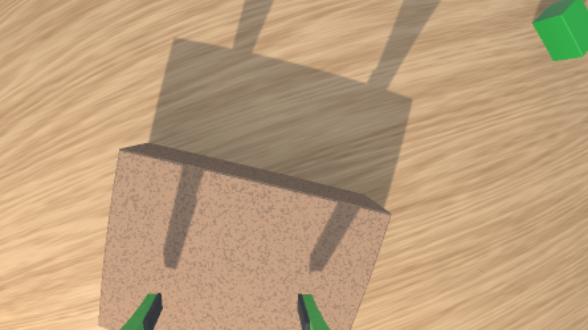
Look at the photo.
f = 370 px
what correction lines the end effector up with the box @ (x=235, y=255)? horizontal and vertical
right 0.2 centimetres, then up 1.8 centimetres

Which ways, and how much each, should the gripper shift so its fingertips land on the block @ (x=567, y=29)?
right 20.9 centimetres, then up 14.9 centimetres, then forward 2.5 centimetres

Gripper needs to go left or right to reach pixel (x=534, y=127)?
right

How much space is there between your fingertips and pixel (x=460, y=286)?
16.5 centimetres

